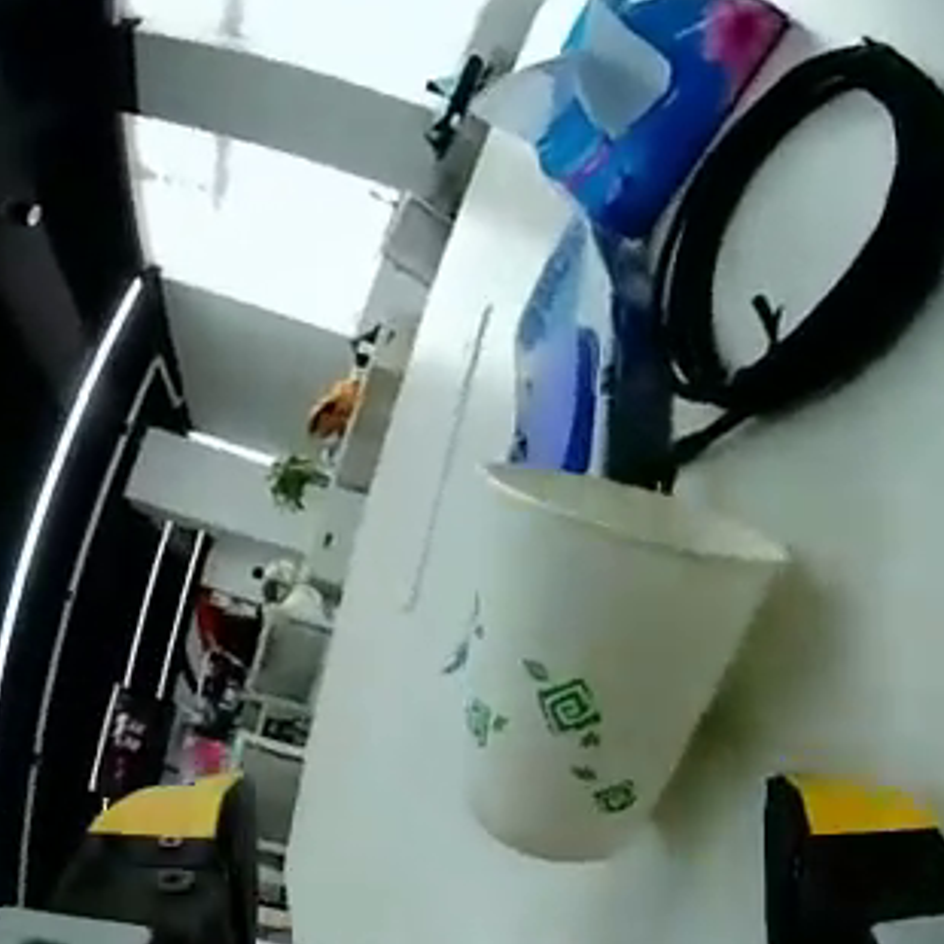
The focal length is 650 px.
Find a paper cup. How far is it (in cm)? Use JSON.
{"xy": [619, 595], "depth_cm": 12.3}
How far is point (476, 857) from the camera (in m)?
0.262
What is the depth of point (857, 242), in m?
0.153
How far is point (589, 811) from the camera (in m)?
0.135
